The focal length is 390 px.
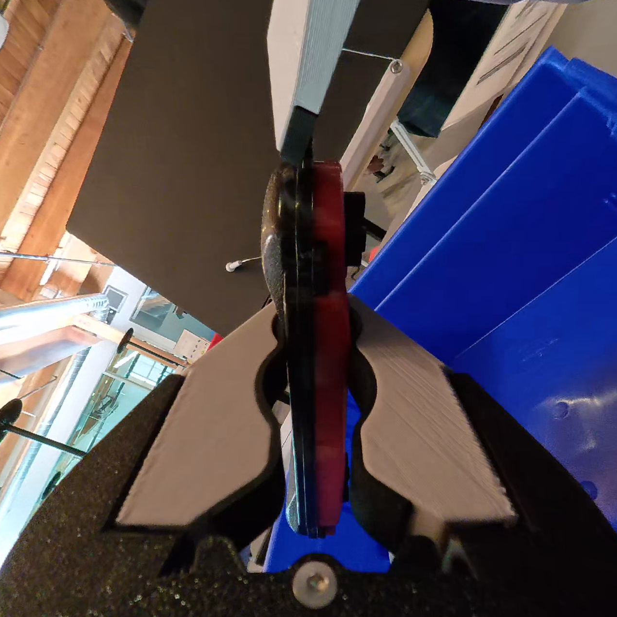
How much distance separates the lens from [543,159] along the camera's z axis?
210 millimetres

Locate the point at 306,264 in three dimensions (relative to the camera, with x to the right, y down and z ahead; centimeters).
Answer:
(0.0, -1.0, 9.5)

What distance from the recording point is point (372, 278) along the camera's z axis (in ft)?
0.923

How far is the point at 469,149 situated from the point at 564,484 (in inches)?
7.77

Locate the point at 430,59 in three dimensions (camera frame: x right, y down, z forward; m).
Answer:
(0.243, -0.481, 0.795)

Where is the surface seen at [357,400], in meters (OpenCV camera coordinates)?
(0.014, 0.026, 0.106)

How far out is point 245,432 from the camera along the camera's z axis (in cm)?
7.8

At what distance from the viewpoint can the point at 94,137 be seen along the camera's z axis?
205.14 inches

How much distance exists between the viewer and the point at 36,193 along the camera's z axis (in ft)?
16.226

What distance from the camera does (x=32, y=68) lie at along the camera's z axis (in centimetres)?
391.7

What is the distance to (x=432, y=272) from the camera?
0.265 meters

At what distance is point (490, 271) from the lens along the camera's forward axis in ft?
0.831

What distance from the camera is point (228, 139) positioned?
0.449 m
